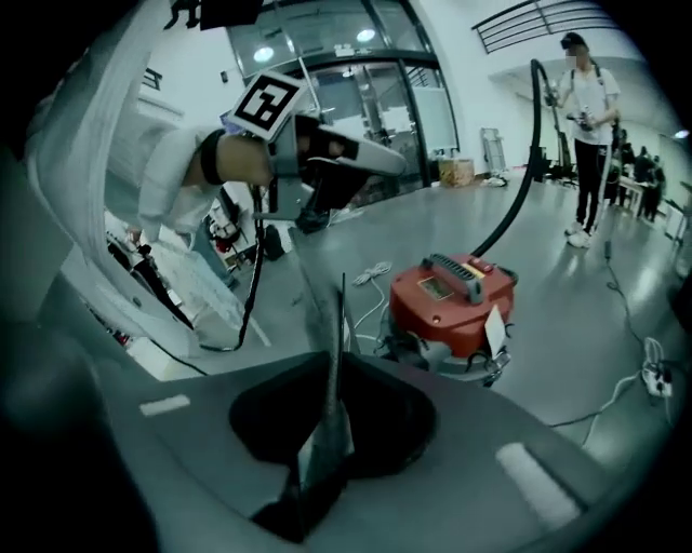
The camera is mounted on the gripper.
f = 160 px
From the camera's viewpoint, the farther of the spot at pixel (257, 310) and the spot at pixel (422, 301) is the spot at pixel (257, 310).
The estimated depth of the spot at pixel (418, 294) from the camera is 0.3 m.
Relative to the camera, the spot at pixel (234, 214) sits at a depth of 2.0 m.
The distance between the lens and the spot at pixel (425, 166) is 2.6 m.
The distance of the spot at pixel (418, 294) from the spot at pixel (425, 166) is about 3.5 m.
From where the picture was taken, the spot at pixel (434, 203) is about 2.0 m away.
